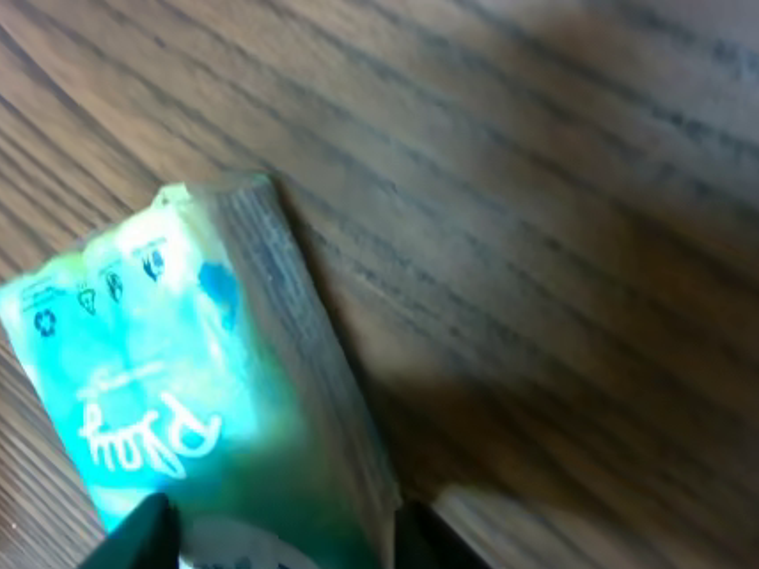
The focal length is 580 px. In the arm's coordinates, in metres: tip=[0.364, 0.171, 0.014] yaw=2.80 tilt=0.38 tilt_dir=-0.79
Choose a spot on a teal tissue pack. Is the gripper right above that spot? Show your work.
Teal tissue pack: pixel (183, 390)
Going straight down, the gripper lands at: (300, 527)
Offset right in the picture ≈ -0.014 m
Offset up in the picture ≈ 0.026 m
Picture right, in the arm's axes = (cos(yaw), sin(yaw)) = (cos(2.80), sin(2.80)) = (-0.942, 0.335)
Picture up, in the arm's axes = (-sin(yaw), cos(yaw)) = (-0.335, -0.942)
Move = offset right × picture right + offset up × picture up = -0.014 × (-0.942, 0.335) + 0.026 × (-0.335, -0.942) = (0.004, -0.029) m
Goal = tip + move = (0.364, 0.171) + (0.004, -0.029) = (0.368, 0.142) m
Length of the move = √(0.004² + (-0.029)²) = 0.029 m
Lined up (within 0.02 m)? 0.029 ≥ 0.02, so no
